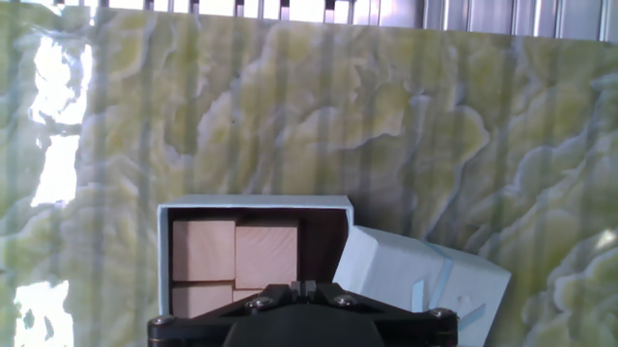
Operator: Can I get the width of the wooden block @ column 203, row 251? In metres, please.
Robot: 0.045 m.
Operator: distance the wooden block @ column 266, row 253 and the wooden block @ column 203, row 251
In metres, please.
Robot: 0.046 m.
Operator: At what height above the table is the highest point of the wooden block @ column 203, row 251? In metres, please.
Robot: 0.070 m.
